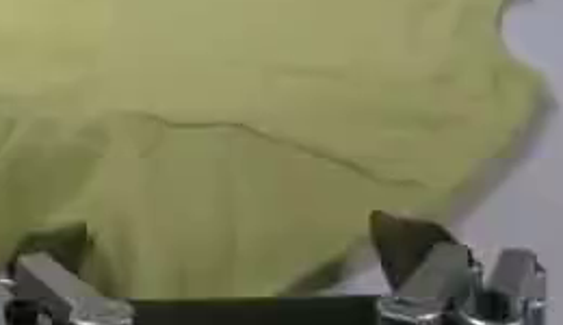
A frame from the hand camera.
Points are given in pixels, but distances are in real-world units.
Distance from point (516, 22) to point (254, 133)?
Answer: 206 millimetres
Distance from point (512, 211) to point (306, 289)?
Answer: 90 millimetres
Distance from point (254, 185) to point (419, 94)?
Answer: 108 millimetres
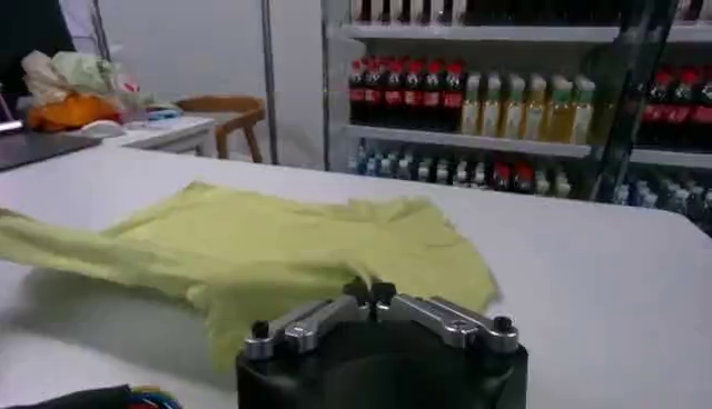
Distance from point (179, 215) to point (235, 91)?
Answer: 1899 millimetres
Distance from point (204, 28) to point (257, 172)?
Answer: 1871 millimetres
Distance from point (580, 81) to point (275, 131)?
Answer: 1622 millimetres
